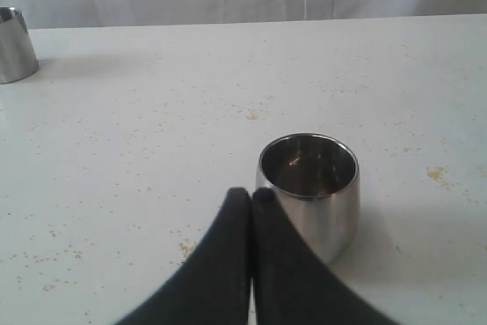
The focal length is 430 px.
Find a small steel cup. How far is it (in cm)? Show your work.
Position in the image: (311, 171)
Endpoints: (278, 139), (356, 229)
Apparent size = sqrt((356 - 278)^2 + (229 - 139)^2) = 119 px
True size ≈ 8.3 cm
Depth = focal length * true size / apparent size = 430 * 8.3 / 119 = 30.0 cm
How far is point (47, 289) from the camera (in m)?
0.30
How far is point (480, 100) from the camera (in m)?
0.48
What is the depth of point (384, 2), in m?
0.77
